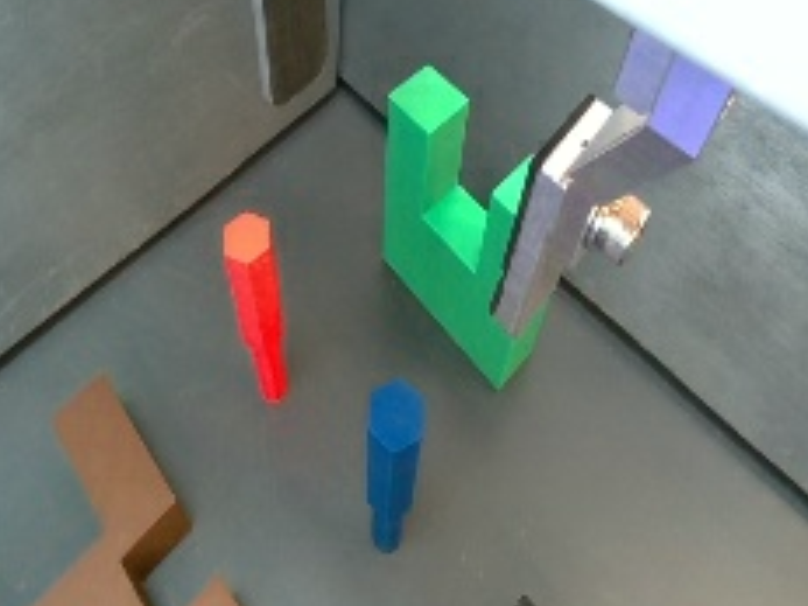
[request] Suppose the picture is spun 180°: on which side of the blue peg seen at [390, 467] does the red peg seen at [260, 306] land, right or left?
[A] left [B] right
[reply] [B] right
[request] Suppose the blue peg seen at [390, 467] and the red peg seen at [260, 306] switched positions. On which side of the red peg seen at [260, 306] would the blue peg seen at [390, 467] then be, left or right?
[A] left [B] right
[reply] [A] left
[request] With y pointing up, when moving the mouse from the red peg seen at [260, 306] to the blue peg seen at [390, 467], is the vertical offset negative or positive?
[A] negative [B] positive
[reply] [A] negative
